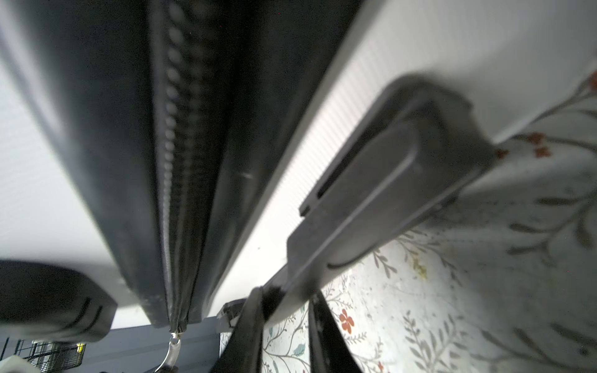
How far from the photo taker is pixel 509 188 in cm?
7.8

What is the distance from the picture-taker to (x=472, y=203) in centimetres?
8.8

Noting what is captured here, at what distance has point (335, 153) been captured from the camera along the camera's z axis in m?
0.063

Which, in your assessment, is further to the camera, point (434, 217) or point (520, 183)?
point (434, 217)

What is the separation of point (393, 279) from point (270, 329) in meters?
0.213

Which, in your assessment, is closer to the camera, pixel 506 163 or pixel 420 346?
pixel 506 163

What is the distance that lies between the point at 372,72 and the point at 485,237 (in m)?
0.082

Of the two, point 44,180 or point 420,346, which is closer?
point 44,180

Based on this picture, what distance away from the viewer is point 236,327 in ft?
0.230

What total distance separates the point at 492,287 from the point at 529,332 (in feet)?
0.045

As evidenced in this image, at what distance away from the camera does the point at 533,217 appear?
0.236ft

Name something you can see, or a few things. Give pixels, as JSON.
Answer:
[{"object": "black handle", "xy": [381, 193]}]

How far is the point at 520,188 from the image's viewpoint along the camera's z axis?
0.247 feet

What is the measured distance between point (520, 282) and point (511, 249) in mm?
10

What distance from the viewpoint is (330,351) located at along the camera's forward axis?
61 millimetres

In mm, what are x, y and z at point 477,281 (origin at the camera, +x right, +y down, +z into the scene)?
(77, 37, 84)

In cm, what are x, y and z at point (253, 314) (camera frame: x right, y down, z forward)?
(-1.2, 4.4, 7.4)

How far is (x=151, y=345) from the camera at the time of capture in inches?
21.79
